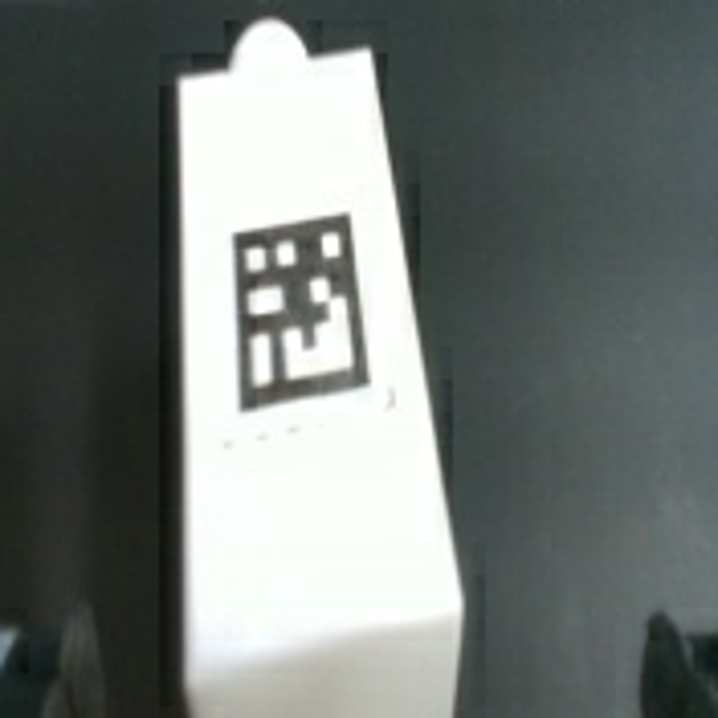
Q: Say whether the point at (x=169, y=165) is located less than 40cm from the camera that shot this. Yes or no?
A: yes
Q: Which is closer to where the photo was taken from, the point at (x=544, y=316) or the point at (x=352, y=38)? Answer in a sentence.
A: Between the point at (x=352, y=38) and the point at (x=544, y=316), the nearer to the camera turns out to be the point at (x=544, y=316).
Q: How far is the point at (x=206, y=91) located from the point at (x=210, y=536)? In centimetres, please. Answer in a sentence.
A: In the real scene, the point at (x=206, y=91) and the point at (x=210, y=536) are separated by 5cm, point to point.
